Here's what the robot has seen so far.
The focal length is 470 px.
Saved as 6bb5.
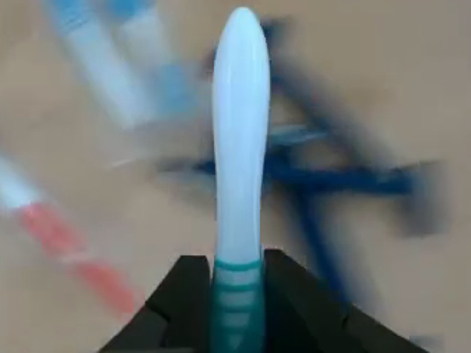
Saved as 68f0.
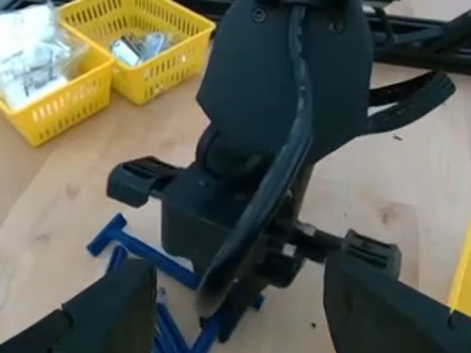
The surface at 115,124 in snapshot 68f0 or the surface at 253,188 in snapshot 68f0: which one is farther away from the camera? I think the surface at 115,124 in snapshot 68f0.
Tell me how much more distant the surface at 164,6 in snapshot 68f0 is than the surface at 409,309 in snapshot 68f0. Close to 43.8 centimeters.
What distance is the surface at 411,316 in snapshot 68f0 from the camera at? It's about 7.5 centimeters away.
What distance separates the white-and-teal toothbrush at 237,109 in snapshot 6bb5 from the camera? Maybe 9.4 centimeters.
